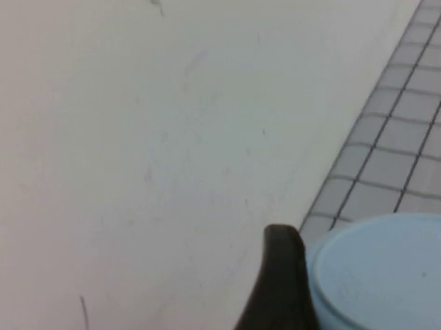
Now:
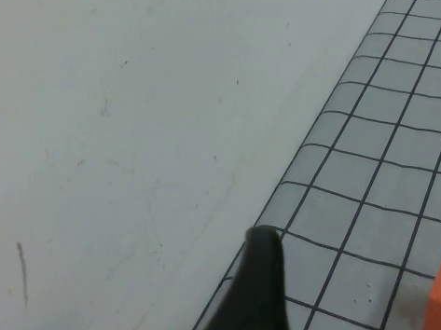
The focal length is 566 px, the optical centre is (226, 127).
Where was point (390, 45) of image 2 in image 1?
[410, 76]
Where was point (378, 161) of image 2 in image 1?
[400, 193]
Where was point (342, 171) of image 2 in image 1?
[366, 203]
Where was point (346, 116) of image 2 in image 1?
[368, 148]
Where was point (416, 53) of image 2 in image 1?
[435, 84]
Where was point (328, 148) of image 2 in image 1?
[353, 181]
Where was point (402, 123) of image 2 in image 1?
[422, 155]
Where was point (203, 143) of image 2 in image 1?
[236, 187]
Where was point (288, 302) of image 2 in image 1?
on the gripper
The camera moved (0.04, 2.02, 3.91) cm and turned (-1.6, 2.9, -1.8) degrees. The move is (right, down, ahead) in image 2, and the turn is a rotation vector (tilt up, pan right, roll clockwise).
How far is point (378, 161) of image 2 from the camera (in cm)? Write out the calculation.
In image 1: (400, 193)
Lens distortion: small
Corrected for the turn = (400, 193) rotated by (1.6, -2.9, 1.8) degrees = (367, 181)
Parallax in y = 181 - 161 = 20 px
Pixels from centre = 181 - 127 = 54 px
Depth = (focal length * move down - pixels from centre * move ahead) / parallax = (566 * 2.02 - 54 * 3.91) / 20 = (1143.32 - 211.14) / 20 = 932.18 / 20 = 46.6 cm
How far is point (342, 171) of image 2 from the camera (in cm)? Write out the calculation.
In image 1: (366, 203)
Lens distortion: small
Corrected for the turn = (366, 203) rotated by (1.6, -2.9, 1.8) degrees = (333, 190)
Parallax in y = 190 - 171 = 19 px
Pixels from centre = 190 - 127 = 63 px
Depth = (focal length * move down - pixels from centre * move ahead) / parallax = (566 * 2.02 - 63 * 3.91) / 19 = (1143.32 - 246.33) / 19 = 896.99 / 19 = 47.2 cm
